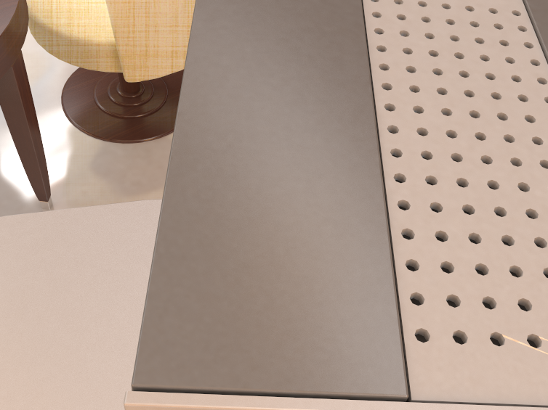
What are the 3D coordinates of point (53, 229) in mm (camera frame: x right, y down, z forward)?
(-214, 24, 637)

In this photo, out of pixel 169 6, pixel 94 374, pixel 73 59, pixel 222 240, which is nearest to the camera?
pixel 222 240

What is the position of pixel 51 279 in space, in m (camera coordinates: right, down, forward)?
(-0.20, 0.07, 0.60)

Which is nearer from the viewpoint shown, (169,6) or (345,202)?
(345,202)

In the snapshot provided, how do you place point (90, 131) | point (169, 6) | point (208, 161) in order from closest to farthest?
point (208, 161)
point (169, 6)
point (90, 131)

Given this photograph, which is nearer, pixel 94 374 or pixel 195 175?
pixel 195 175

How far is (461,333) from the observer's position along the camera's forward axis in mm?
223

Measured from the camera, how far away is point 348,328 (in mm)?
217

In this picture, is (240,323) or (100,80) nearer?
(240,323)

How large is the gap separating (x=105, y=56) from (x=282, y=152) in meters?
1.69

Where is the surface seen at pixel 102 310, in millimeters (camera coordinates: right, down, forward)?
(-154, 94, 588)

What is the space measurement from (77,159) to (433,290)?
2.03m

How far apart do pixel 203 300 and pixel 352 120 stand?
109mm

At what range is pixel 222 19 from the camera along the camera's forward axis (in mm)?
314

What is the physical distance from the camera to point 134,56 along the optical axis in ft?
5.84

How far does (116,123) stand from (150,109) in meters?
0.13

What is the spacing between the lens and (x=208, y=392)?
0.66 feet

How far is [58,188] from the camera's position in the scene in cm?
205

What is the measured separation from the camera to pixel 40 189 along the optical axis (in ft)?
6.25

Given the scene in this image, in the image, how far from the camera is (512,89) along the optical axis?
30 centimetres

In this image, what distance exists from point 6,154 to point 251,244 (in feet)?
6.79

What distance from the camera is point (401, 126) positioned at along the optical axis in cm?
28

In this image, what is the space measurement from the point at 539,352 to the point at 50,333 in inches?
18.0
